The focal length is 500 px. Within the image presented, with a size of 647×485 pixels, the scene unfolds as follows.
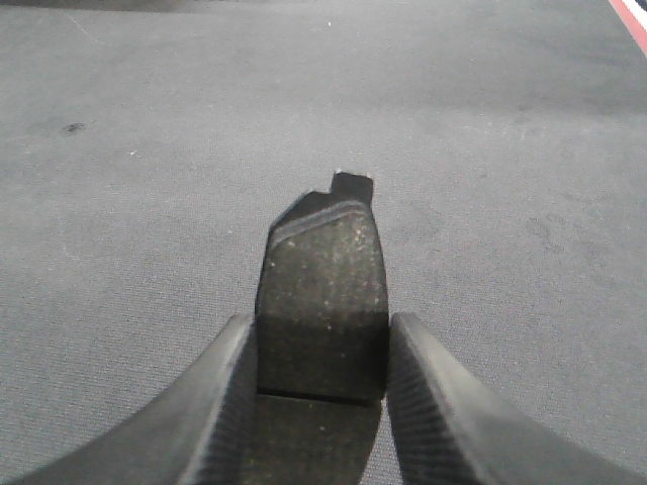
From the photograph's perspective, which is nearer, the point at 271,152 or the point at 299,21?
the point at 271,152

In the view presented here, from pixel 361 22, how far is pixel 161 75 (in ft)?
1.082

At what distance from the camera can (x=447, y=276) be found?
1.323ft

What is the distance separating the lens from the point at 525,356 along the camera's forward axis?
348 mm

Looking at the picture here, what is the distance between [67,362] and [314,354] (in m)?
0.300

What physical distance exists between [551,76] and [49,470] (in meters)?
0.712

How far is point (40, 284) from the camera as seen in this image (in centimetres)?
41.2

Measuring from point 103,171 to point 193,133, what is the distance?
0.349 ft

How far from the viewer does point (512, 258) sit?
1.363 ft

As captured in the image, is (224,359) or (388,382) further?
(388,382)

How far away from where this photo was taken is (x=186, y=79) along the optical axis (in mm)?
677

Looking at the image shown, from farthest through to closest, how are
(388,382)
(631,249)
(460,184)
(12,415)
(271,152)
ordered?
(271,152) > (460,184) > (631,249) > (12,415) > (388,382)

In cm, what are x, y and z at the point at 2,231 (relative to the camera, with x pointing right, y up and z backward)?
(-29.4, -0.5, -46.2)

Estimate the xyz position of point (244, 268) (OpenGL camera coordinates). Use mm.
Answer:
(-66, -35, -417)

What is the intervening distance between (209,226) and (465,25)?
1.831 ft

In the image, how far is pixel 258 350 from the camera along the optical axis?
0.407 ft

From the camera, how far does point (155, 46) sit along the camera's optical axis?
2.476 ft

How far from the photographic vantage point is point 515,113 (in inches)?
23.13

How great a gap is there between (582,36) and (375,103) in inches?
14.18

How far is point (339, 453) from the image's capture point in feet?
0.405

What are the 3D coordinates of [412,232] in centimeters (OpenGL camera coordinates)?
(7.9, -0.6, -44.2)

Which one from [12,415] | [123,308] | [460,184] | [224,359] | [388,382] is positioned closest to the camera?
[224,359]

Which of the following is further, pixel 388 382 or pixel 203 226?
pixel 203 226
